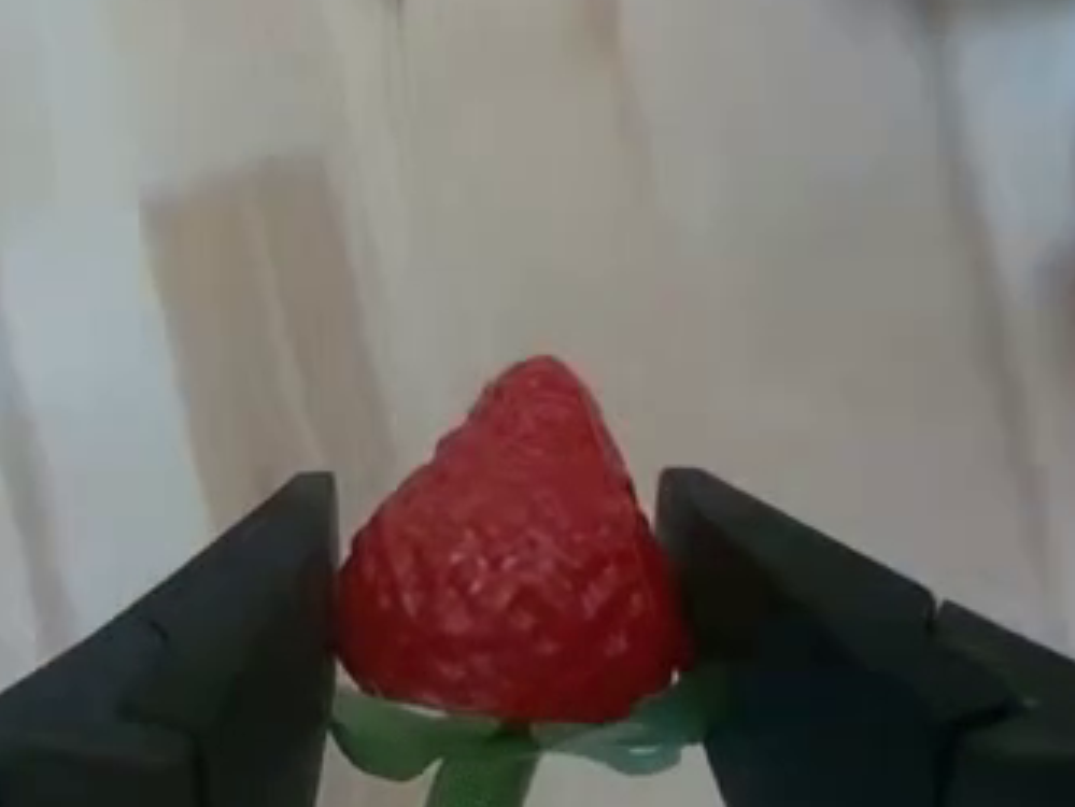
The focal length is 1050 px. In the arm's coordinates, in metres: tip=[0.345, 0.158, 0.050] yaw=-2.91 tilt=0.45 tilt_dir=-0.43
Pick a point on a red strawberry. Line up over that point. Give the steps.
Red strawberry: at (508, 585)
Going straight down, the gripper lands at: (501, 507)
Gap right in the image ≈ 0.007 m
Gap up in the image ≈ 0.000 m
Image right, in the arm's axes = (cos(yaw), sin(yaw)) = (cos(-2.91), sin(-2.91)) = (-0.973, -0.230)
Image up, in the arm's axes = (-sin(yaw), cos(yaw)) = (0.230, -0.973)
Move = gap right · image right + gap up · image up = 0.007 · (-0.973, -0.230) + 0.000 · (0.230, -0.973) = (-0.007, -0.002) m
New position = tip + move = (0.345, 0.158) + (-0.007, -0.002) = (0.338, 0.156) m
Distance to move = √((-0.007)² + (-0.002)²) = 0.007 m
Lined up to begin with (within 0.02 m)? 0.007 < 0.02, so yes
